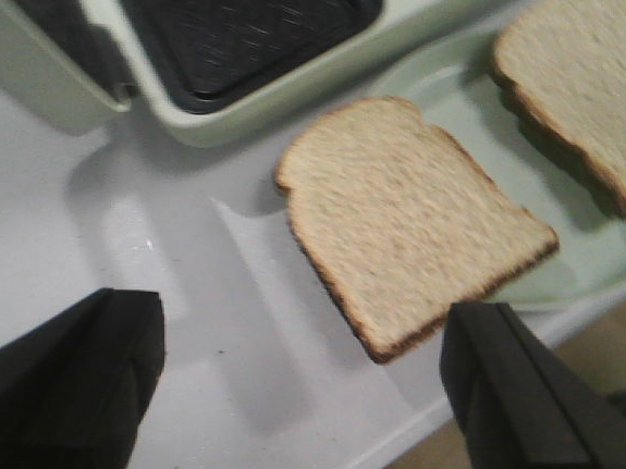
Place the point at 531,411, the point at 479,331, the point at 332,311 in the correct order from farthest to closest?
the point at 332,311 → the point at 479,331 → the point at 531,411

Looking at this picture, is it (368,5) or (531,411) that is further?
(368,5)

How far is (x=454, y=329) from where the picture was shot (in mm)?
106

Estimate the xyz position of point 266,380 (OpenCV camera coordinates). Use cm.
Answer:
(-2.5, 7.8, 29.1)

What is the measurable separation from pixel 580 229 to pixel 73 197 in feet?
1.023

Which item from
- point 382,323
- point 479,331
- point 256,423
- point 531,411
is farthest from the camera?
point 256,423

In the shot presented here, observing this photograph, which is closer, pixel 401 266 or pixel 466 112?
pixel 401 266

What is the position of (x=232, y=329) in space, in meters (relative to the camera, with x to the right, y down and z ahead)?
(-0.046, 0.054, 0.305)

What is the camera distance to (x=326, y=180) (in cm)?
29.7

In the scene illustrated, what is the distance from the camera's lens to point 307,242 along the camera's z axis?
282mm

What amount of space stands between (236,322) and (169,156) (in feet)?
0.416

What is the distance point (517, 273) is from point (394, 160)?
8.9cm

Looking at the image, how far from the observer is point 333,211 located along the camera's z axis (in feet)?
0.952

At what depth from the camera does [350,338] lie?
296mm

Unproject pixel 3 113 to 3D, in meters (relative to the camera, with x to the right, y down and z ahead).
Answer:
(-0.229, -0.089, 0.393)

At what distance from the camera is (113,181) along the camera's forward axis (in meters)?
0.356

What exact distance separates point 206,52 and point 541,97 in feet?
0.636

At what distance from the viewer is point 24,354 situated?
8.1cm

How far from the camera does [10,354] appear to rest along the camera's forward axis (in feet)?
0.266

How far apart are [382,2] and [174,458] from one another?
27.6cm

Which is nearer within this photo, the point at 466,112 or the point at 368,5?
the point at 368,5

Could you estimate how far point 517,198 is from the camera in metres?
0.307

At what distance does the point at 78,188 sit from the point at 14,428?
31.4 cm
